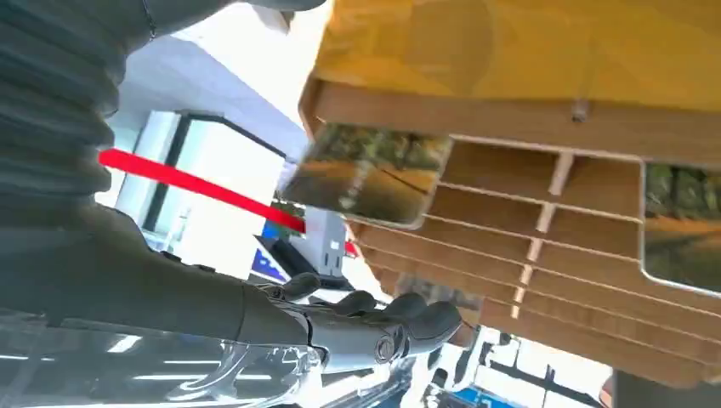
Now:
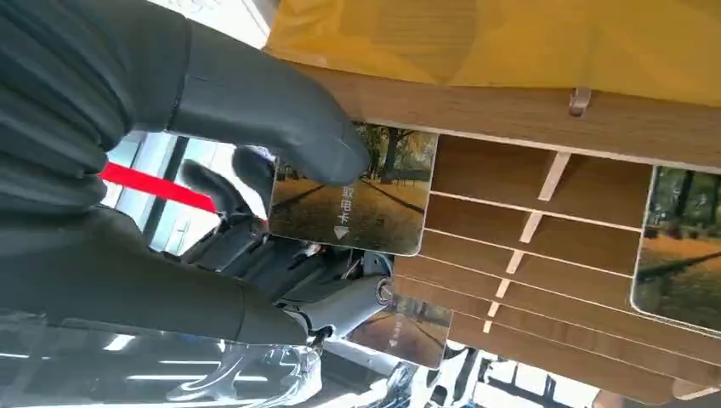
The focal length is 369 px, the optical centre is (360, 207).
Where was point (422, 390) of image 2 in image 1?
[424, 373]
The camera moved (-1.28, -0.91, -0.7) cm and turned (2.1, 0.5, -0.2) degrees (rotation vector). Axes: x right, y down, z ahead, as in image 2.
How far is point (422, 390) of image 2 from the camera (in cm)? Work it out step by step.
Same point in image 1: (424, 373)
Lens distortion: small
Corrected for the turn = (424, 373) rotated by (-2.1, -0.5, 0.2) degrees = (421, 390)
Shift in x = 421 - 422 = -1 px, too small to triangulate
Depth by eye: about 187.9 cm
